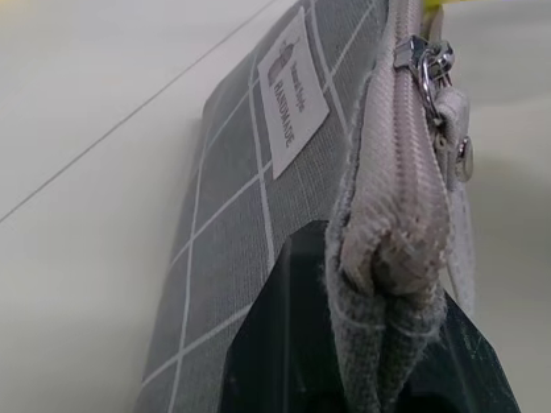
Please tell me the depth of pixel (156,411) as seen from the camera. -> In camera coordinates, pixel (156,411) has a depth of 0.138 m.
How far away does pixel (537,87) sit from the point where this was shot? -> Relative to the camera, pixel (537,87) sits at a depth of 0.231 m.
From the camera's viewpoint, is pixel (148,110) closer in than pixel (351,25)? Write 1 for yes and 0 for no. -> 0
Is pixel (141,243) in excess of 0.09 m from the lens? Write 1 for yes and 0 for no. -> 1
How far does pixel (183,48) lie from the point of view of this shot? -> From the viewpoint of this photo, pixel (183,48) is 0.343 m away.
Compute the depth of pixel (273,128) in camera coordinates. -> From the viewpoint of this photo, pixel (273,128) is 0.154 m away.
